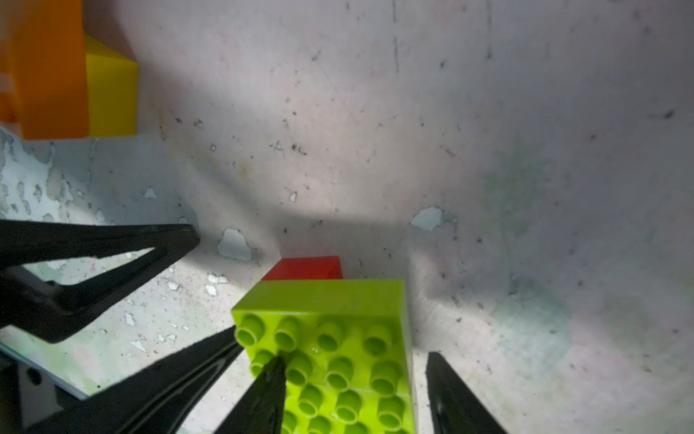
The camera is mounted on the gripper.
The red brick at pixel (306, 267), left or right of the fingertips, and how much?
(A) right: 2 centimetres
(B) left: 2 centimetres
(B) left: 2 centimetres
How far in front of the tool tip does the red brick at pixel (306, 267) sit along the approach axis, ignoring sideways offset?
(A) 2 centimetres
(B) 3 centimetres
(B) 3 centimetres
